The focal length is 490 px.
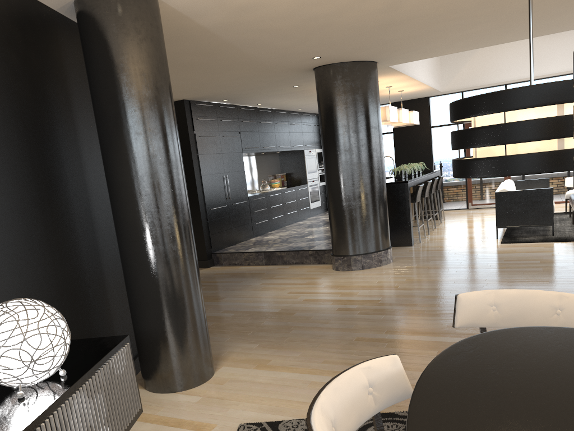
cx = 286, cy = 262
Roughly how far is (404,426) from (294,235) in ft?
21.9

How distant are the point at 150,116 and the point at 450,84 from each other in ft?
30.9

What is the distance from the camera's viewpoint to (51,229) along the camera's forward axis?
304cm

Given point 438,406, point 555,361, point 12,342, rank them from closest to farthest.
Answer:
point 438,406, point 555,361, point 12,342

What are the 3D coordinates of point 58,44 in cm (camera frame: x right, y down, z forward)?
(-155, -148, 335)

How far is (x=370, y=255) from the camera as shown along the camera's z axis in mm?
6844

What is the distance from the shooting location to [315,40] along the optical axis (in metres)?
5.03

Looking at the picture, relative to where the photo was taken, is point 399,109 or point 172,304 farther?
point 399,109

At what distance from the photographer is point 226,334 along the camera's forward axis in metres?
4.81

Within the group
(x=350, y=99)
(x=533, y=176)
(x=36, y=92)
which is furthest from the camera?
(x=533, y=176)

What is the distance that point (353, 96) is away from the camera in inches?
253

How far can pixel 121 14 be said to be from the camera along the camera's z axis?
3.14 meters

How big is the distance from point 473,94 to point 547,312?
34.1ft

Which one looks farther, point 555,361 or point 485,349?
point 485,349

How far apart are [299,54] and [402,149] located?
7187 mm

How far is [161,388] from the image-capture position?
11.9 ft

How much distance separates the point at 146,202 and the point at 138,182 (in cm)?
15

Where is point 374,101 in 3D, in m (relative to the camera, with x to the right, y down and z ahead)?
(1.17, -2.15, 6.60)

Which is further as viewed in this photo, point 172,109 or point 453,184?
point 453,184

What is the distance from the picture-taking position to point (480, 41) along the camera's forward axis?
604cm

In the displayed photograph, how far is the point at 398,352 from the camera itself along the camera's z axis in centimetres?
388

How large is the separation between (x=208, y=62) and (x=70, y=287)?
3304 millimetres

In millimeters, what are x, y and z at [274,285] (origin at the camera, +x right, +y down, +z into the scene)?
(-167, 297, 6561)
